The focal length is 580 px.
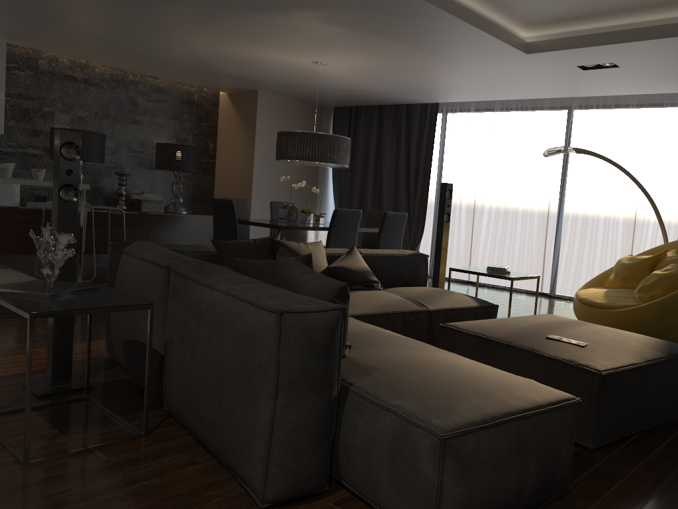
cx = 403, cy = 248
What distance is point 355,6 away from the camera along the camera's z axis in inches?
173

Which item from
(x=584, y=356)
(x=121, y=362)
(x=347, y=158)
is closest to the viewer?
(x=584, y=356)

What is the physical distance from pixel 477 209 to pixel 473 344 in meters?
5.29

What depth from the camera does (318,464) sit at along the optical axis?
1988mm

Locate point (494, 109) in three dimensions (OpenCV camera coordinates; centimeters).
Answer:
(127, -193, 811)

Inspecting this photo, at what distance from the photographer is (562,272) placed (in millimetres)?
7605

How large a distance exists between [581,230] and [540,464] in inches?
231

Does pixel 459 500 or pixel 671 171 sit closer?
pixel 459 500

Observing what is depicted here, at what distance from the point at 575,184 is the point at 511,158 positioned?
3.22ft

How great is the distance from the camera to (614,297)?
4917mm

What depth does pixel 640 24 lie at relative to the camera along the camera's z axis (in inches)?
188

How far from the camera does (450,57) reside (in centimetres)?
562

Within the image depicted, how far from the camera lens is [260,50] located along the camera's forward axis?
5971mm

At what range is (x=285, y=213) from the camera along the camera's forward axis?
6.14 meters

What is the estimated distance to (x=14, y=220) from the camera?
250 inches

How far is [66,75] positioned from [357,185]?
4117 millimetres

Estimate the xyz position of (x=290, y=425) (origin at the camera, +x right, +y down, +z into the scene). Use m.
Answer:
(-0.37, 0.58, 1.90)

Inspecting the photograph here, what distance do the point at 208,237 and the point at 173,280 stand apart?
5.86 metres

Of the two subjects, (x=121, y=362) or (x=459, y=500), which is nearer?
(x=459, y=500)

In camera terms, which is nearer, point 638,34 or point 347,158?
point 638,34

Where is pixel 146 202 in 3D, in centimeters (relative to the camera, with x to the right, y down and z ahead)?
(-340, -61, 772)

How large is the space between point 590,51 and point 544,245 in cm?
316

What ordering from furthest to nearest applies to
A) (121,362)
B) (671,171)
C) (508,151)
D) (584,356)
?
1. (508,151)
2. (671,171)
3. (121,362)
4. (584,356)
